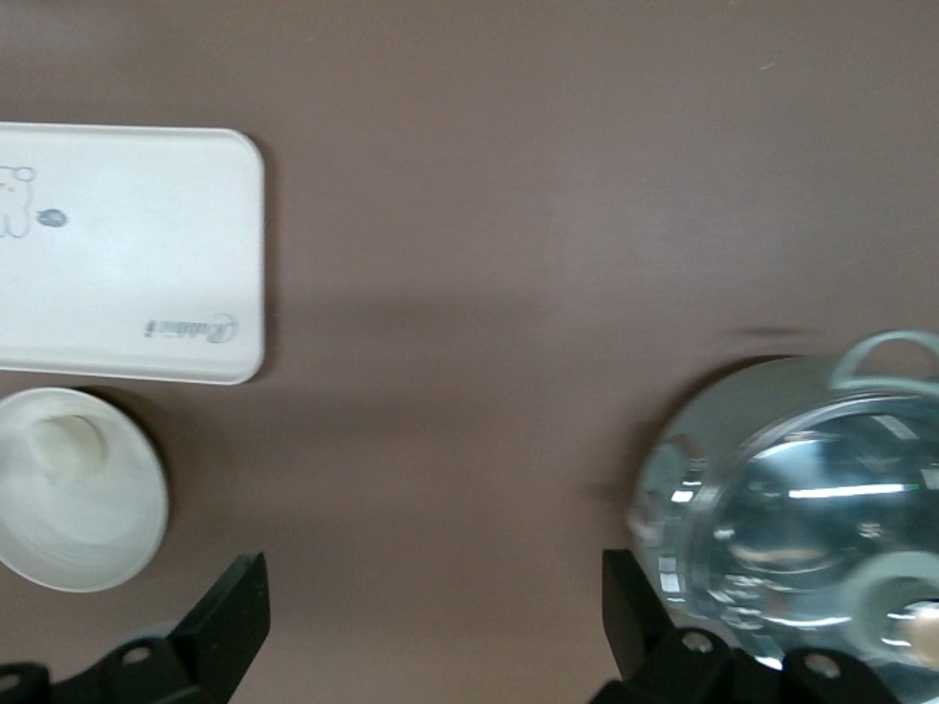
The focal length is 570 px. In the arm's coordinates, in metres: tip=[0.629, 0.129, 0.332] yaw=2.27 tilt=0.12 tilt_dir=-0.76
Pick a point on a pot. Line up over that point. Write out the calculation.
Pot: at (791, 530)
Going straight down, the gripper lands at: (503, 372)
Offset right in the image ≈ 0.224 m
Offset up in the image ≈ -0.114 m
Image right, in the arm's axes = (cos(yaw), sin(yaw)) = (cos(2.27), sin(2.27)) = (-0.644, 0.765)
Image up, in the arm's axes = (-sin(yaw), cos(yaw)) = (-0.765, -0.644)
Move = offset right * image right + offset up * image up = 0.224 * (-0.644, 0.765) + (-0.114) * (-0.765, -0.644) = (-0.057, 0.245) m
Target = tip + move = (0.629, 0.129) + (-0.057, 0.245) = (0.572, 0.374) m
Distance to move = sqrt((-0.057)^2 + 0.245^2) = 0.252 m
Lined up before moving (within 0.02 m)? 0.252 >= 0.02, so no
